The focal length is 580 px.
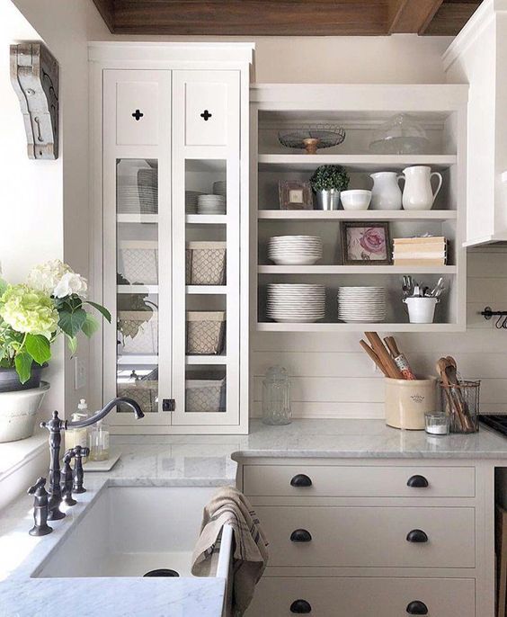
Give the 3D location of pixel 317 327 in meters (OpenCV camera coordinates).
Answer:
(0.27, 0.08, 2.44)

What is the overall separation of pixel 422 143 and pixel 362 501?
1.52 meters

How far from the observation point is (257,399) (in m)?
2.72

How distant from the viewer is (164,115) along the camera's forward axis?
235cm

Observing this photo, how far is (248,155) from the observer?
2.36 meters

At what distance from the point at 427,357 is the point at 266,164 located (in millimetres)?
1162

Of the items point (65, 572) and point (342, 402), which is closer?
point (65, 572)

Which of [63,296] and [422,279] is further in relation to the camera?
[422,279]

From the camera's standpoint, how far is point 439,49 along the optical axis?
2738 millimetres

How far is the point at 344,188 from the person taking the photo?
2502 millimetres

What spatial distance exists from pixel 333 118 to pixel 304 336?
1.01m

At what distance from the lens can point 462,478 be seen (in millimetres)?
2168

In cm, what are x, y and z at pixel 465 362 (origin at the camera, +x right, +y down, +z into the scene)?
(99, 25, 271)

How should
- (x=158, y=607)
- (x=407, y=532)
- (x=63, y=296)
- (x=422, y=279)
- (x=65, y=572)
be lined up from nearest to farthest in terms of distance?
(x=158, y=607) < (x=65, y=572) < (x=63, y=296) < (x=407, y=532) < (x=422, y=279)

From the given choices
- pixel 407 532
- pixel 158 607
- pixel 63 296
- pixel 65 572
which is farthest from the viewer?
pixel 407 532

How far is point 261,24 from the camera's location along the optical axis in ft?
8.83

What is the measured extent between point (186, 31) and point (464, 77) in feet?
4.20

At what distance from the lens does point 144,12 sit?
8.77 feet

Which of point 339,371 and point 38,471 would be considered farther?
point 339,371

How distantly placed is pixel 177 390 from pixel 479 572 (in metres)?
1.35

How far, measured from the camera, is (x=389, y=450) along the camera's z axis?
2.17 meters

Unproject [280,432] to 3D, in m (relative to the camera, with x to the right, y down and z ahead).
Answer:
(0.12, 0.52, 2.44)

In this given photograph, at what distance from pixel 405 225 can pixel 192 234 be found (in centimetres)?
101
